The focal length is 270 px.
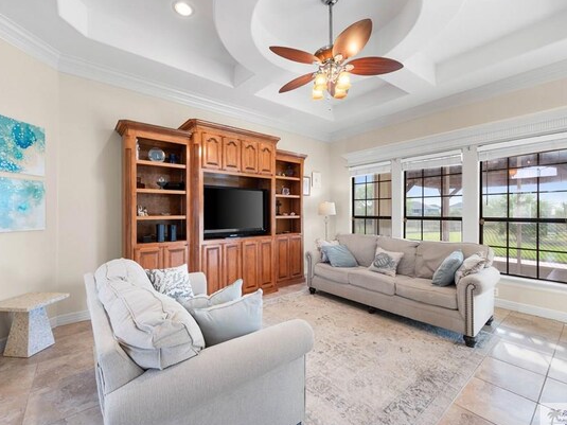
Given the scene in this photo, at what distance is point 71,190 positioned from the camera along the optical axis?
3072 mm

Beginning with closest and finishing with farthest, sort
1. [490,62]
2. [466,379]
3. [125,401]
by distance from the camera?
[125,401] → [466,379] → [490,62]

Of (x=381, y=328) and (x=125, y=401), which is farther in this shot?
(x=381, y=328)

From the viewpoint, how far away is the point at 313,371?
223 centimetres

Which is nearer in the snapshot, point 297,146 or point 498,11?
point 498,11

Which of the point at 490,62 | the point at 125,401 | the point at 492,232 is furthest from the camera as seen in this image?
the point at 492,232

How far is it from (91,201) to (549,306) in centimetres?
559

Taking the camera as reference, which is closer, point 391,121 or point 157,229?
point 157,229

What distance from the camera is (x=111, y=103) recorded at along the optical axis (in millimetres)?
3329

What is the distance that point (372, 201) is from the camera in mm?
5323

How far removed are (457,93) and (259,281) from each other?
3989mm

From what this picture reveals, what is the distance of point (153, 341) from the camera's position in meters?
1.04

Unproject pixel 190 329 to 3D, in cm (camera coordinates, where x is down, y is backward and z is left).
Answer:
(51, -118, 41)

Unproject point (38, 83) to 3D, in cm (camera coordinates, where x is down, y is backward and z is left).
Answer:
(-135, -281, 256)

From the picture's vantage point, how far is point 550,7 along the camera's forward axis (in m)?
2.64

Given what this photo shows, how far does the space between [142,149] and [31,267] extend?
5.77ft

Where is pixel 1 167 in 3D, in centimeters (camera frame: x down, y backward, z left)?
(-41, -246, 259)

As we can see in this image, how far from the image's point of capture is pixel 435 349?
102 inches

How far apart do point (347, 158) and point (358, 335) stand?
3606mm

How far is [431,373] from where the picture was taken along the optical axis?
2.21 meters

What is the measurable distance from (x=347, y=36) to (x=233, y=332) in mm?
2151

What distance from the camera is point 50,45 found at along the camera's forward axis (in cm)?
276

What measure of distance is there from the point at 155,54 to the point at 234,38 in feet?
3.49
